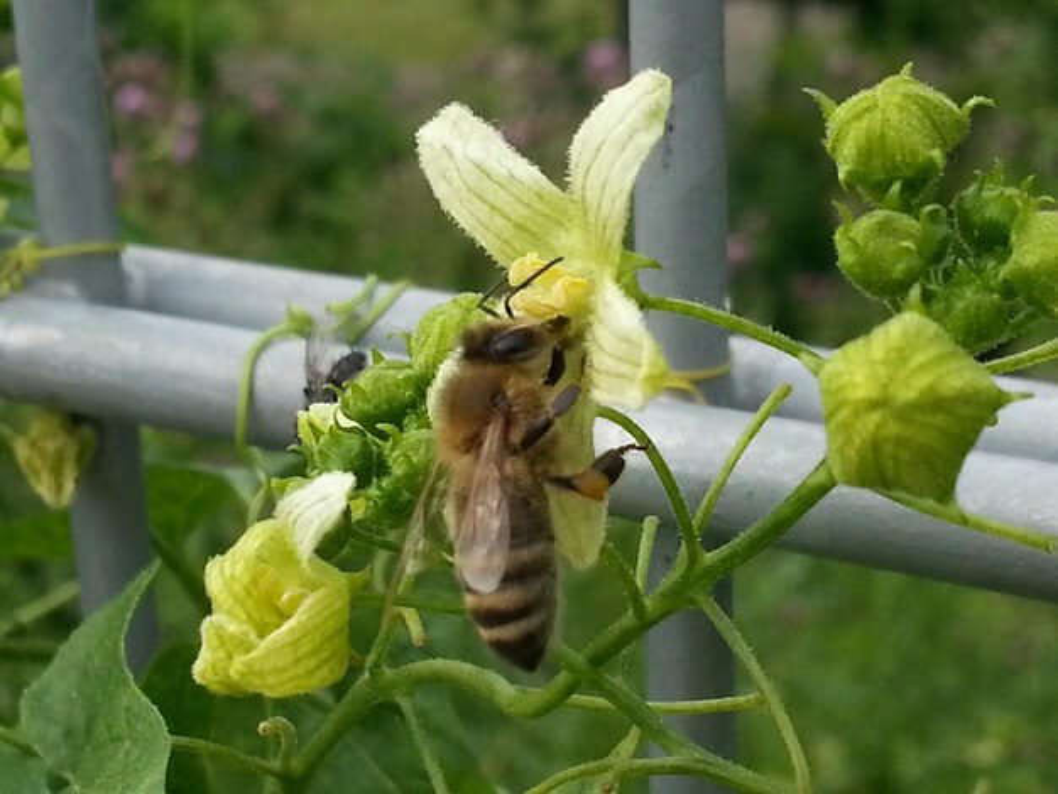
Question: How far would I have to move to get from the honey bee seen at [511, 477] to the white flower seen at [563, 225] in a straight line (millimetres)? Return JSON.
Answer: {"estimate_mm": 10}

Question: Does the flower bud seen at [905, 407] appear deeper in the image than the black fly seen at [327, 374]? Return JSON.
Answer: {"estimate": false}

Question: How far is it from the flower bud seen at [905, 407] over to the black fly seen at [327, 374] (millimetres)? Return JSON.
Answer: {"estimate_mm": 36}

Question: What's the distance from my viewpoint to the white flower seen at [563, 225] (millimetres)? Return JSON.
Answer: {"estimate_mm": 105}

Question: the camera and the honey bee seen at [511, 477] less than 150mm apart? Return JSON.
Answer: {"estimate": true}

Question: Out of the green bud cluster seen at [930, 237] and point [112, 487], which one is the farther away? Return JSON.
Answer: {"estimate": "point [112, 487]"}

